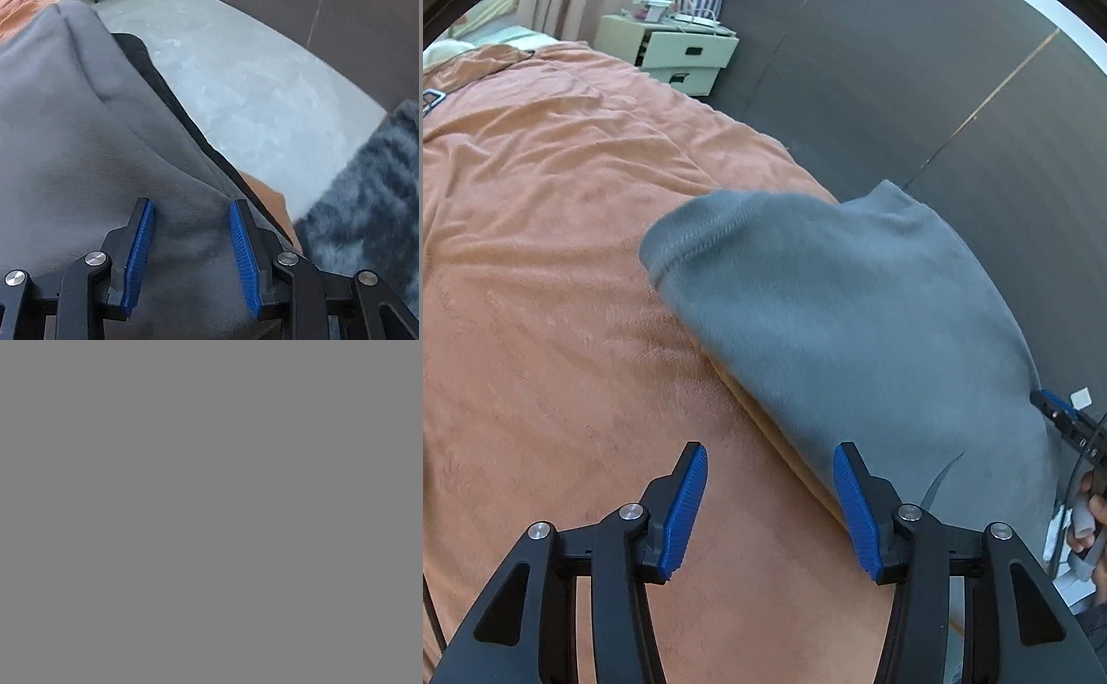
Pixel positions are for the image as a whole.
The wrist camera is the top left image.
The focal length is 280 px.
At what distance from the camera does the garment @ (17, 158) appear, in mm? 139 millimeters
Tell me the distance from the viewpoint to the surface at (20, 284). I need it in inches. 2.7 inches
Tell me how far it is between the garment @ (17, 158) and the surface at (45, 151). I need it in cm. 1.9 centimeters
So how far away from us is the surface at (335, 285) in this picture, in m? 0.079 meters
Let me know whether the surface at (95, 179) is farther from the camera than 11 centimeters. Yes
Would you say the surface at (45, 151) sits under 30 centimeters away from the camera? Yes
